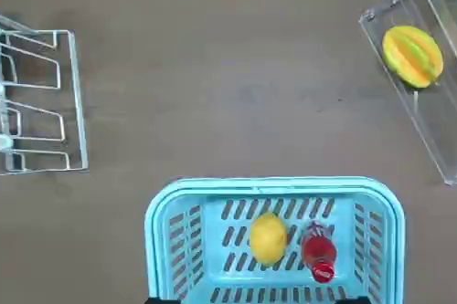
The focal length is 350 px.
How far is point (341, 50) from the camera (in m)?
0.574
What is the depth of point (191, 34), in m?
0.575
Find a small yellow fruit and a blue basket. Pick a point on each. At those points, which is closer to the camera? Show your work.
Small yellow fruit: at (268, 237), depth ~ 56.3 cm
Blue basket: at (271, 184), depth ~ 43.2 cm
Comparison: 43.2 < 56.3
Closer: blue basket
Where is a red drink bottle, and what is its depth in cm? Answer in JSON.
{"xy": [318, 251], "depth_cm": 47.3}
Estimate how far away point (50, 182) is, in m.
0.615
